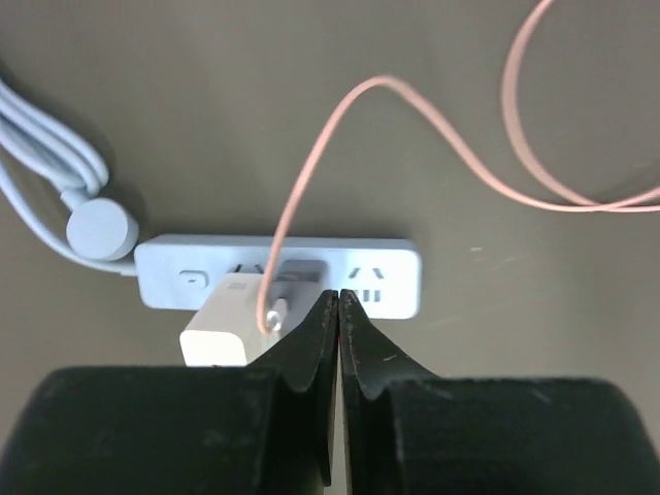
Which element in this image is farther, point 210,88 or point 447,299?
point 447,299

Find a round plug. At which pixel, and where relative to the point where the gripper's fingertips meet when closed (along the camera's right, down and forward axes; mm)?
(106, 226), offset (-137, -32, 89)

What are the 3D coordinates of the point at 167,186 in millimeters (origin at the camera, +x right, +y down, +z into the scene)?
(-108, -40, 258)

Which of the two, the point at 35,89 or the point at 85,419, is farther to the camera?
the point at 35,89

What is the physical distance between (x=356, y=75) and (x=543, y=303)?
181 millimetres

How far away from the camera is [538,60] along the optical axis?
21.4cm

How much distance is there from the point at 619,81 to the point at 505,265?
11.5 cm

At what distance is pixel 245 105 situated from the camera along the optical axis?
0.780 feet

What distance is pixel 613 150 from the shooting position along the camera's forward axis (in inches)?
8.76

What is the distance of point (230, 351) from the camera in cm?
18.9

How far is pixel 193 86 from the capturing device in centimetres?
23.8

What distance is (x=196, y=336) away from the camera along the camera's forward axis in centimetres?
18.8

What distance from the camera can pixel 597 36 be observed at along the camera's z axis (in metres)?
0.208

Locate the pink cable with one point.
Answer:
(486, 170)

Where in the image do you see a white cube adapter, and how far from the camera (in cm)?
[217,323], 19.2 cm

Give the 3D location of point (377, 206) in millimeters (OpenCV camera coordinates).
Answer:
(26, -25, 247)

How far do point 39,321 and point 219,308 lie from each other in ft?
0.644

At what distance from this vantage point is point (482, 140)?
0.229 meters

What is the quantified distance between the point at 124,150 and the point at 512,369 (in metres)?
0.292

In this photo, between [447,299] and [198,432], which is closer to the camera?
[198,432]

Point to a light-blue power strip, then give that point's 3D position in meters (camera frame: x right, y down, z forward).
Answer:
(392,277), at (0.033, 0.017, 0.231)
